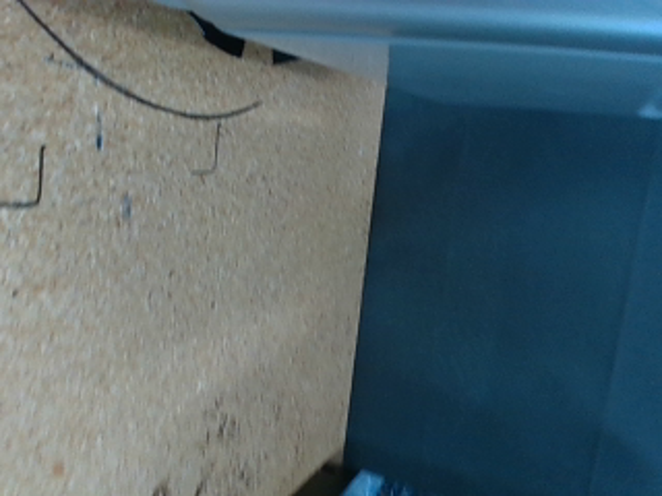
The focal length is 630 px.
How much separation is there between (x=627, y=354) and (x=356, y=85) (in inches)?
10.39

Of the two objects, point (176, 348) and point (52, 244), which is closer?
point (52, 244)

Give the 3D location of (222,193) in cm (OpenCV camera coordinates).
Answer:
(-5.7, -2.5, 30.5)

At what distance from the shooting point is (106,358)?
248mm

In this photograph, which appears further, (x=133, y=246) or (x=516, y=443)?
(x=516, y=443)

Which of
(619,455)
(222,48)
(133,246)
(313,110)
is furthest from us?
(619,455)

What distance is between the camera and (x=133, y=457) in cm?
27.4

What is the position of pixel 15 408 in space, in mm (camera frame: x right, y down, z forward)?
(-108, 54, 211)

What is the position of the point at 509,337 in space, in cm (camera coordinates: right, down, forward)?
(12.6, 6.9, 47.4)

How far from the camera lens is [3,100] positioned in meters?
0.189

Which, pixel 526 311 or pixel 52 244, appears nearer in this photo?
pixel 52 244

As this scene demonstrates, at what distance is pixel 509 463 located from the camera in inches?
19.14

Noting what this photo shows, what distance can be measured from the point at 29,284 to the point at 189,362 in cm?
10.7

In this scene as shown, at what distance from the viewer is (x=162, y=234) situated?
268 mm

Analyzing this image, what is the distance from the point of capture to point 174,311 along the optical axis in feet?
0.932

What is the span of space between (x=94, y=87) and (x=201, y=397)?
6.39 inches

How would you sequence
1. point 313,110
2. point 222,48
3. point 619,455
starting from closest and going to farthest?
point 222,48 < point 313,110 < point 619,455

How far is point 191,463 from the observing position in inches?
12.49

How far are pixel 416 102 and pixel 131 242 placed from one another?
29.6 centimetres

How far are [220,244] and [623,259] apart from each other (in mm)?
282

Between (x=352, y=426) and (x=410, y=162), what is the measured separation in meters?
0.228

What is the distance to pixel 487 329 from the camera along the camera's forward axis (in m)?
0.480

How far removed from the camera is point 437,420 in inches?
19.94
